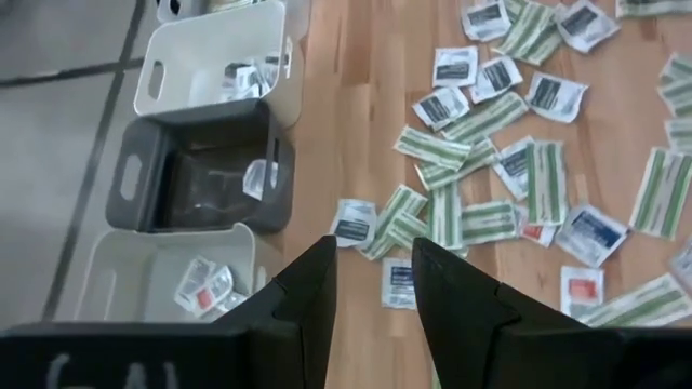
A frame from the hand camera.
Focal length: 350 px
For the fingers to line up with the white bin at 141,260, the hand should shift 26.2cm left.
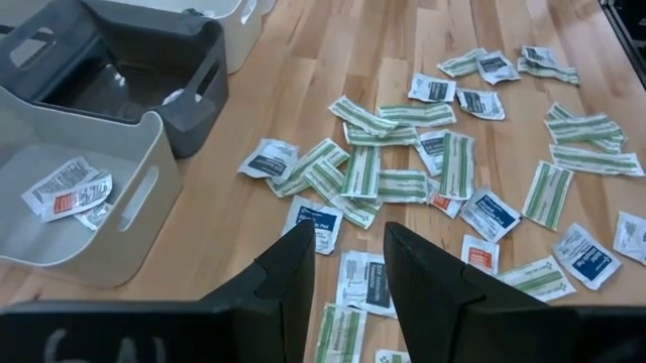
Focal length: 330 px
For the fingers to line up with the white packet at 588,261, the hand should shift 23.3cm right.
